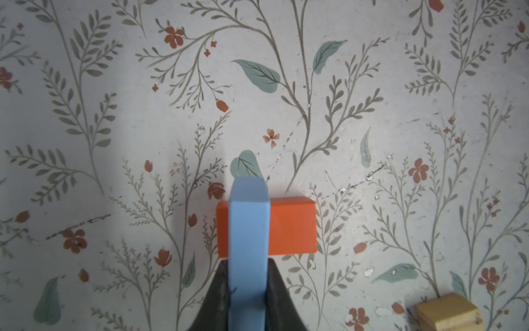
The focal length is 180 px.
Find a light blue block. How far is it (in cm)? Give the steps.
Pixel: (248, 222)
Opposite edges: (228, 254), (267, 254)
Apparent size = 267 − 228 = 39 px
True size ≈ 1.4 cm
Depth = focal length × true size / apparent size = 180 × 1.4 / 39 = 6.5 cm
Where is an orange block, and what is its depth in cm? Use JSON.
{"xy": [293, 211], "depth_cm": 11.0}
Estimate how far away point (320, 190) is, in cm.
12.5
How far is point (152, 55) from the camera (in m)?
0.120
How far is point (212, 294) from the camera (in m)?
0.064
